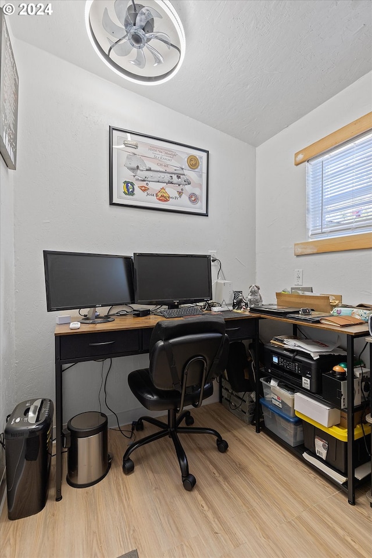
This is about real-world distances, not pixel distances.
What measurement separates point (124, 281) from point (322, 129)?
76.3 inches

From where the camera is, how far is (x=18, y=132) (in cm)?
173

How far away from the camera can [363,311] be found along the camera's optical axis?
5.09 ft

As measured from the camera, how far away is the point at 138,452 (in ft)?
5.74

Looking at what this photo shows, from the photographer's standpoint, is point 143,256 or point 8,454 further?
point 143,256

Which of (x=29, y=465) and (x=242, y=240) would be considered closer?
(x=29, y=465)

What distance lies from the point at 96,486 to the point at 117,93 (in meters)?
2.73

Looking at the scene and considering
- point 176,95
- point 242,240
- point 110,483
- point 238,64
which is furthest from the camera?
point 242,240

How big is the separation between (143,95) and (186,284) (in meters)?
1.61

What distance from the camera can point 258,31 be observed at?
152 centimetres

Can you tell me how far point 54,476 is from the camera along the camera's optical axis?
153 centimetres

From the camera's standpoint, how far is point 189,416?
2076 millimetres

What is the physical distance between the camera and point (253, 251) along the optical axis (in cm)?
269

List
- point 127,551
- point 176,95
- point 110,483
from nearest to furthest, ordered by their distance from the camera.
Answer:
1. point 127,551
2. point 110,483
3. point 176,95

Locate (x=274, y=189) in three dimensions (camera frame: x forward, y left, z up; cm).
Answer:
(248, -86, 87)

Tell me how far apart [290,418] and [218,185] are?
2.05 m

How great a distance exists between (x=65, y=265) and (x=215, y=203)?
152 cm

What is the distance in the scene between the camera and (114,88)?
2.03 m

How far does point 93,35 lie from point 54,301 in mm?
1527

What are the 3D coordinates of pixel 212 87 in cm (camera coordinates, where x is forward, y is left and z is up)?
(196, -20, 147)

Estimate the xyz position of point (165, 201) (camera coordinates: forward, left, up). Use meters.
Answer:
(2.23, 0.18, 0.68)

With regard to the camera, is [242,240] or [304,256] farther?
[242,240]

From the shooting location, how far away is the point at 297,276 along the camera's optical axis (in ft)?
7.32
